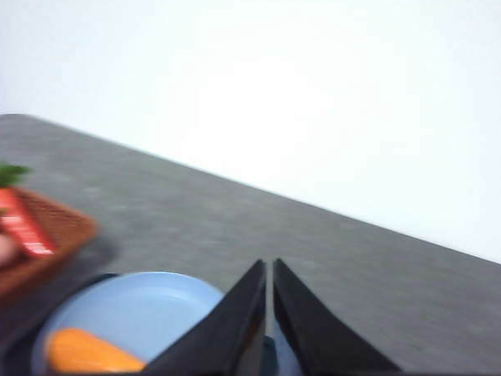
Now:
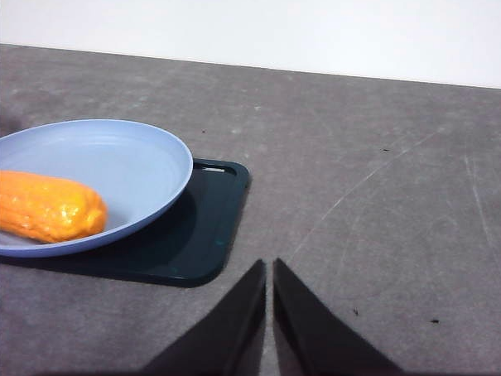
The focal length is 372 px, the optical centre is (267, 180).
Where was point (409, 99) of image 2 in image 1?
[461, 281]
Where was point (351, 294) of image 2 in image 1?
out of view
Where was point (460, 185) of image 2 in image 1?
out of view
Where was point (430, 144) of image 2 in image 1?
[469, 352]
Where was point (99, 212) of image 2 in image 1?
out of view
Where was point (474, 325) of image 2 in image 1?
out of view
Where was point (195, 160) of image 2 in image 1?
hidden
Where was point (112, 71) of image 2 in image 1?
[199, 193]
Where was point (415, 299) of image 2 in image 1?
out of view
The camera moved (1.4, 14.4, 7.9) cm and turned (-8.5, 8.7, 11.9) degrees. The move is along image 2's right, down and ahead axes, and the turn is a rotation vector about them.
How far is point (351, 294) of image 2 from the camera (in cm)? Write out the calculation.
Same point in image 1: out of view, so can't triangulate
Estimated depth ~ 26.7 cm
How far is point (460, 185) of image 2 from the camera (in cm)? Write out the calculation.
Same point in image 1: out of view, so can't triangulate
Estimated depth ~ 40.1 cm
